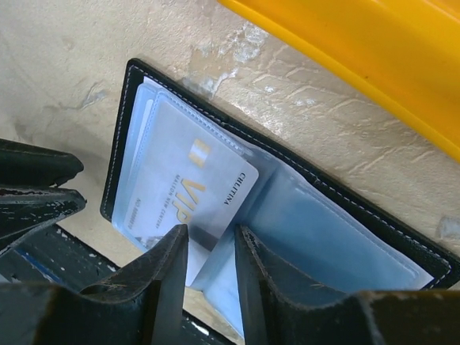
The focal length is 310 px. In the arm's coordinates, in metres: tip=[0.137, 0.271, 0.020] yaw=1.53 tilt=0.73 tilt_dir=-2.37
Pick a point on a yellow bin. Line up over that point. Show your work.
Yellow bin: pixel (349, 64)
Where the gripper would land: (210, 232)
Error right in the picture ≈ 0.056 m
Error up in the picture ≈ 0.074 m
Picture right, in the arm's axes = (cos(yaw), sin(yaw)) = (cos(1.53), sin(1.53)) = (0.041, 0.999)
Picture up, in the arm's axes = (-sin(yaw), cos(yaw)) = (-0.999, 0.041)
Move = error right × picture right + error up × picture up = 0.056 × (0.041, 0.999) + 0.074 × (-0.999, 0.041) = (-0.072, 0.059) m
Target = tip + move = (0.137, 0.271) + (-0.072, 0.059) = (0.065, 0.330) m
Distance to move = √((-0.072)² + 0.059²) = 0.093 m
Lined up before the move (within 0.02 m)? 0.093 ≥ 0.02, so no
